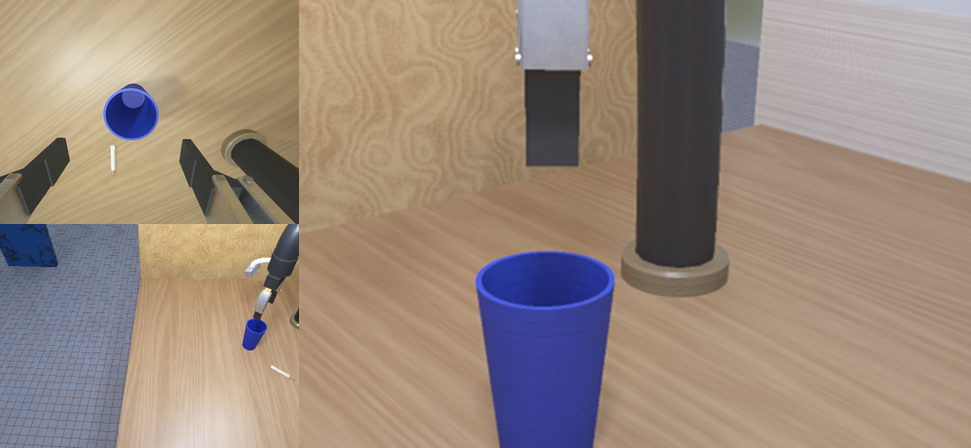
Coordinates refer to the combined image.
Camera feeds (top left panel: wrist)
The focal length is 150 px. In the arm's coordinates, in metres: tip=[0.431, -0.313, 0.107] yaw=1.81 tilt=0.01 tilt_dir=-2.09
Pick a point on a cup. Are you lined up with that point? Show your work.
Cup: at (131, 113)
Going straight down, the gripper lands at: (132, 98)
Offset right in the image ≈ -0.001 m
Offset up in the image ≈ -0.024 m
Image right, in the arm's axes = (cos(yaw), sin(yaw)) = (cos(1.81), sin(1.81)) = (-0.237, 0.972)
Image up, in the arm's axes = (-sin(yaw), cos(yaw)) = (-0.972, -0.237)
Move = offset right * image right + offset up * image up = -0.001 * (-0.237, 0.972) + (-0.024) * (-0.972, -0.237) = (0.024, 0.005) m
Goal = tip + move = (0.431, -0.313) + (0.024, 0.005) = (0.455, -0.308) m
Length of the move = sqrt(0.024^2 + 0.005^2) = 0.025 m
Lined up (within 0.02 m)? 0.025 >= 0.02, so no
